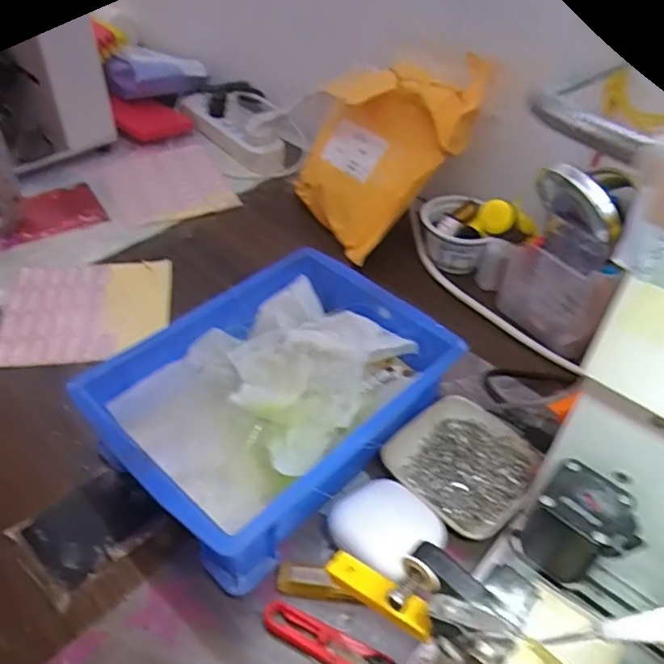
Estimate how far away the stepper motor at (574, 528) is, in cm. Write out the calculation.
Edge pixels: (614, 484), (552, 579)
Physical size ≈ 6.5 cm
Size in pixels = √((614 − 552)² + (579 − 484)²) = 113 px
Focal length ≈ 600 px
Distance from the camera = focal length × physical size / size in pixels = 600 × 6.5 / 113 = 34.5 cm
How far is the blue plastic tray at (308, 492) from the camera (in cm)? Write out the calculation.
Edge pixels: (443, 325), (203, 567)
Physical size ≈ 26.3 cm
Size in pixels = √((443 − 203)² + (567 − 325)²) = 341 px
Distance from the camera = focal length × physical size / size in pixels = 600 × 26.3 / 341 = 46.3 cm
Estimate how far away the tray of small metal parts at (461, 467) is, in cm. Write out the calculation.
Edge pixels: (415, 417), (519, 511)
Physical size ≈ 10.6 cm
Size in pixels = √((519 − 415)² + (511 − 417)²) = 140 px
Distance from the camera = focal length × physical size / size in pixels = 600 × 10.6 / 140 = 45.4 cm
